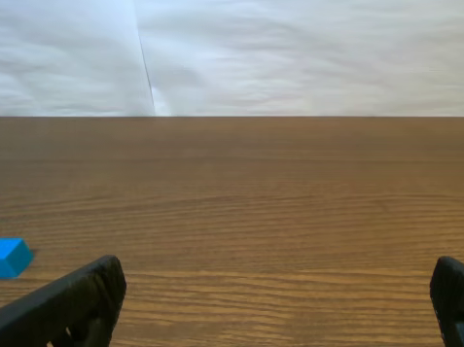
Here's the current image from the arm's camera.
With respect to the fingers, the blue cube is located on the left.
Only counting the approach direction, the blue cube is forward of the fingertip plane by 14.3 cm.
